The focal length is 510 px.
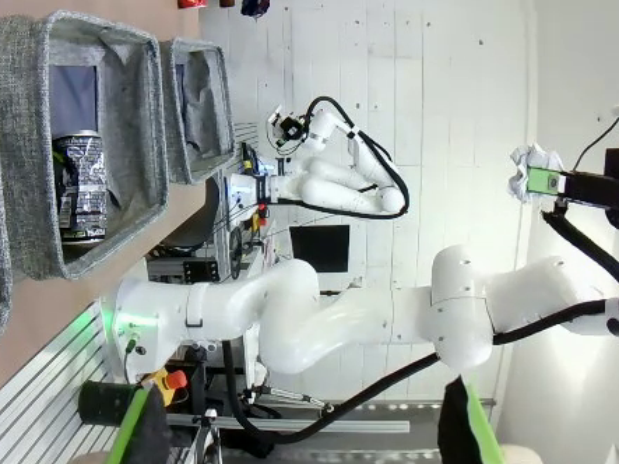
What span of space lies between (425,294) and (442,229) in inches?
118.14

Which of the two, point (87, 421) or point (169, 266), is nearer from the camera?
point (87, 421)

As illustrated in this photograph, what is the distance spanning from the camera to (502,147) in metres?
3.557

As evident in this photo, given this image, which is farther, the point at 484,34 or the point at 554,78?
the point at 484,34

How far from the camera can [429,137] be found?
3590 mm

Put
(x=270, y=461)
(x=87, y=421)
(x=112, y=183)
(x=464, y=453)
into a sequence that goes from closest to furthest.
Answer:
(x=464, y=453) < (x=112, y=183) < (x=87, y=421) < (x=270, y=461)

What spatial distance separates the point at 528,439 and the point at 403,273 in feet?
5.137

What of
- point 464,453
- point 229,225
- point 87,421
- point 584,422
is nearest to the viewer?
point 464,453

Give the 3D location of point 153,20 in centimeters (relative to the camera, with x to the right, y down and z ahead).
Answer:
(-24.7, -34.7, 74.7)

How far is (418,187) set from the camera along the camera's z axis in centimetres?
367.0

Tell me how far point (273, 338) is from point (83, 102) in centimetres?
51.7

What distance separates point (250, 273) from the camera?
7.722 ft

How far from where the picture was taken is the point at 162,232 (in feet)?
2.718

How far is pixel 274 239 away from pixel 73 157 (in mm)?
2507

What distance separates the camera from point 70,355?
0.753m

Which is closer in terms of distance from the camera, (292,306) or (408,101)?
(292,306)

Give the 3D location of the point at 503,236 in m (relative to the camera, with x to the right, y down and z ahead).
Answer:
(1.490, 0.023, 3.702)

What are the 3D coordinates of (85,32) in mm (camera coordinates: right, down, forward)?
(-216, -200, 440)

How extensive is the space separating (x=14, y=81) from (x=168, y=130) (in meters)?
0.367

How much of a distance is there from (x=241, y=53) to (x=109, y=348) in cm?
308.5

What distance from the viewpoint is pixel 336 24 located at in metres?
3.468

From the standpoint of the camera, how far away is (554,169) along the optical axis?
18.06 inches

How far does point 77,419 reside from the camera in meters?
0.756
